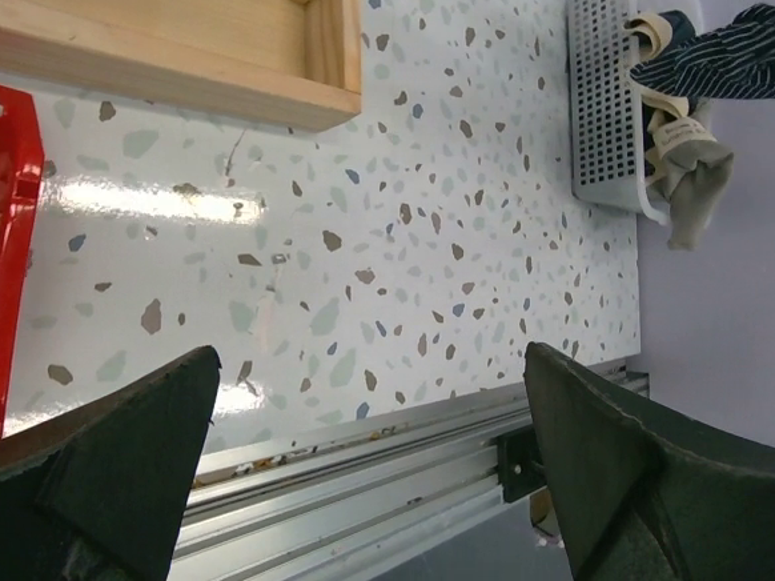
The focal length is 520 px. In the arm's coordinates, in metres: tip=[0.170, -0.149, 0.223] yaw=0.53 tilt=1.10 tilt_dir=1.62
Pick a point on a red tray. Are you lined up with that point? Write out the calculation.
Red tray: pixel (0, 113)
Where the gripper would land, going straight down: (134, 324)
Offset right in the image: about -0.073 m
Offset up in the image: about 0.096 m
Image right, in the arm's axes = (cos(yaw), sin(yaw)) = (cos(0.53), sin(0.53)) = (0.863, 0.506)
Image up, in the arm's axes = (-sin(yaw), cos(yaw)) = (-0.506, 0.863)
Move = offset right * image right + offset up * image up = -0.073 * (0.863, 0.506) + 0.096 * (-0.506, 0.863) = (-0.112, 0.046) m
Target = tip + move = (0.170, -0.149) + (-0.112, 0.046) = (0.058, -0.103) m
Distance to move = sqrt((-0.112)^2 + 0.046^2) = 0.121 m
Lined up (within 0.02 m)? 0.121 >= 0.02, so no
